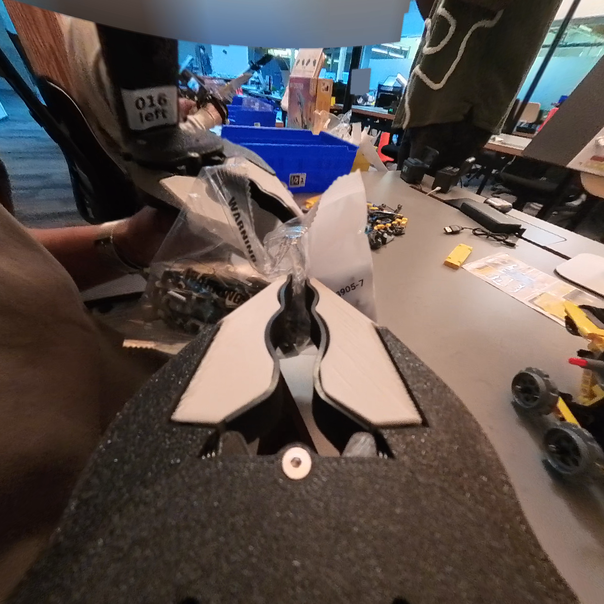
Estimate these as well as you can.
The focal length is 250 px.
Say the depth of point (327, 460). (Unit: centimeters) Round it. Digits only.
5
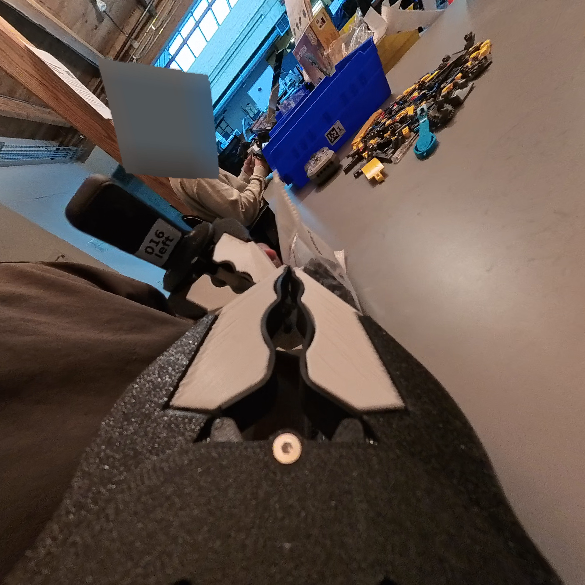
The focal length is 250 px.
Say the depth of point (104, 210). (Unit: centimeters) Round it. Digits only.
18
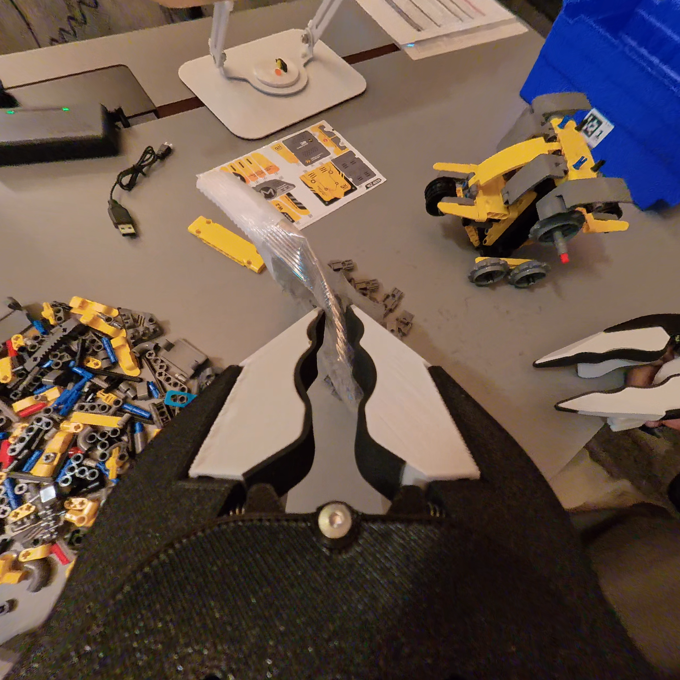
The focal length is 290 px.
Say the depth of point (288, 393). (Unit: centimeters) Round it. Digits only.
8
